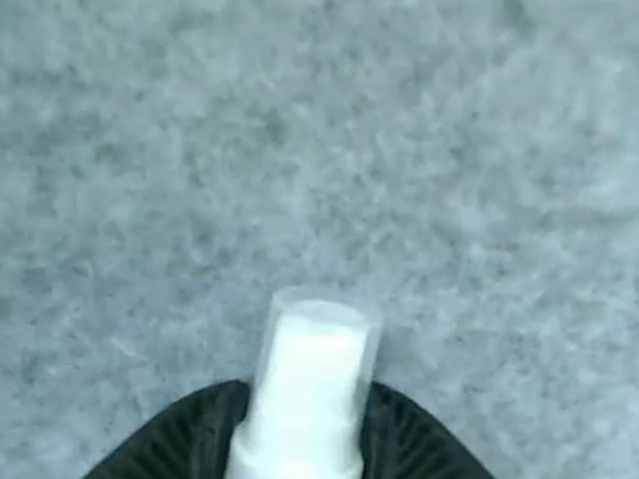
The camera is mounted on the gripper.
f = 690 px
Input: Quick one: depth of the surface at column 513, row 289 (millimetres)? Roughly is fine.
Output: 108 mm
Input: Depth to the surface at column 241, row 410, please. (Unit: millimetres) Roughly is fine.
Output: 114 mm
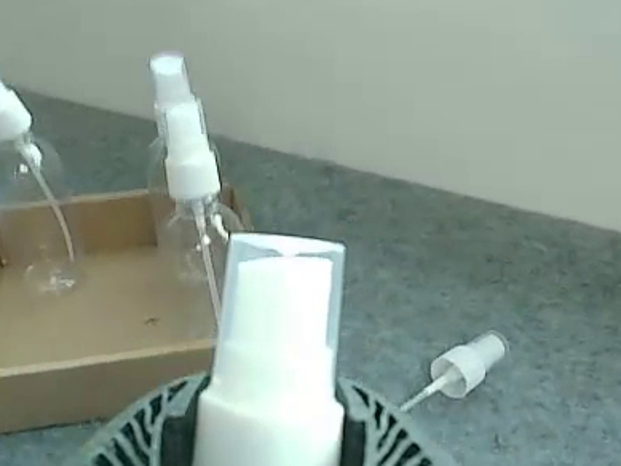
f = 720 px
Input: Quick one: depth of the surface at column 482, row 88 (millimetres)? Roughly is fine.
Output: 479 mm
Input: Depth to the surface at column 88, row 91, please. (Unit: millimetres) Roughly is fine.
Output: 656 mm
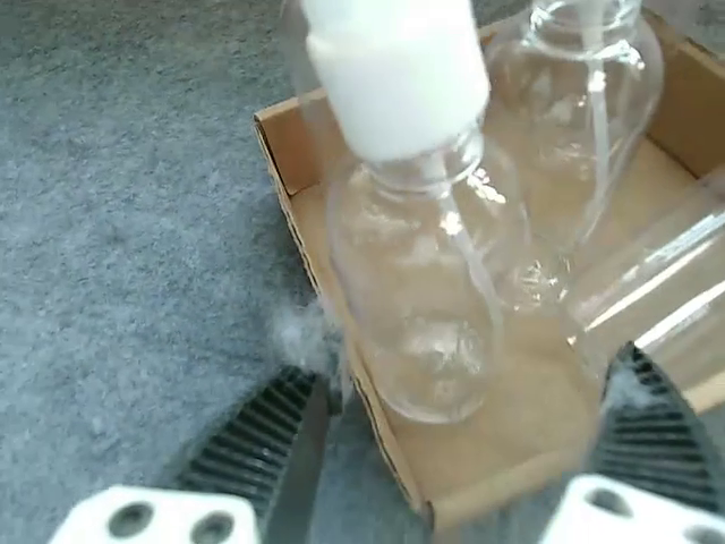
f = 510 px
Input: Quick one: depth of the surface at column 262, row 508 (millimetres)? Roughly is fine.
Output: 78 mm
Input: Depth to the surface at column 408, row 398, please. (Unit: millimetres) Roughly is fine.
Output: 154 mm
